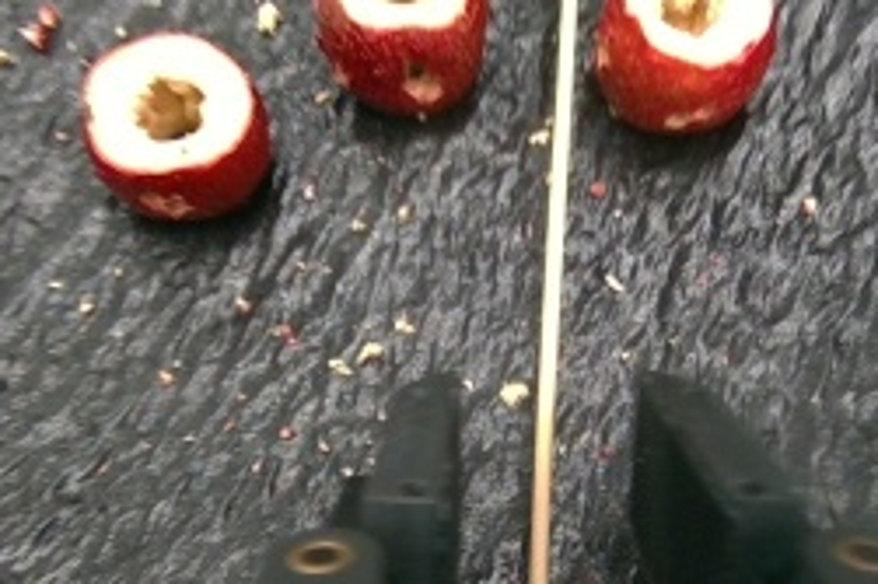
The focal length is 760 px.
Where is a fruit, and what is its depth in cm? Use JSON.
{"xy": [176, 120], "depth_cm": 12.8}
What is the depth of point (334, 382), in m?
0.128
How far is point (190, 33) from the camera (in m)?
0.144
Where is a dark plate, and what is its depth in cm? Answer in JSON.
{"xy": [89, 400], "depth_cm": 12.1}
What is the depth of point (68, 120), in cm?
13.6
